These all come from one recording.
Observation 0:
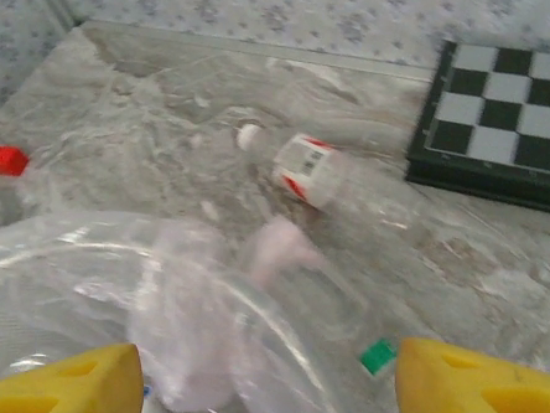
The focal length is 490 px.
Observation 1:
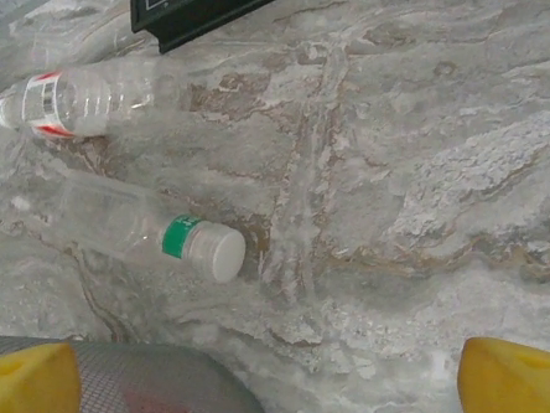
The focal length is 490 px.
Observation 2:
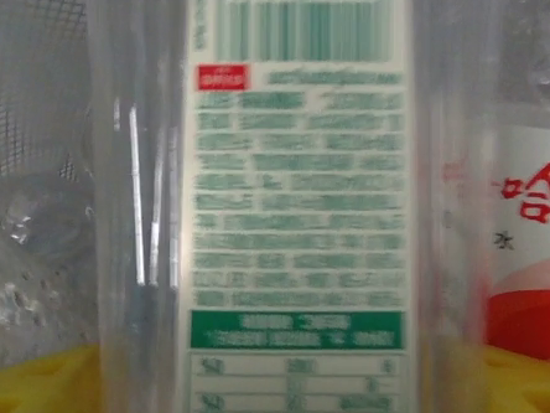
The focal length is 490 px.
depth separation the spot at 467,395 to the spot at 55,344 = 3.1 centimeters
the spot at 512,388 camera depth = 7.2 centimeters
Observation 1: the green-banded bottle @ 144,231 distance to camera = 36.1 centimeters
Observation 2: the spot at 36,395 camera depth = 7.1 centimeters
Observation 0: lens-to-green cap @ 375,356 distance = 39.2 centimeters
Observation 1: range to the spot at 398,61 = 34.9 centimeters
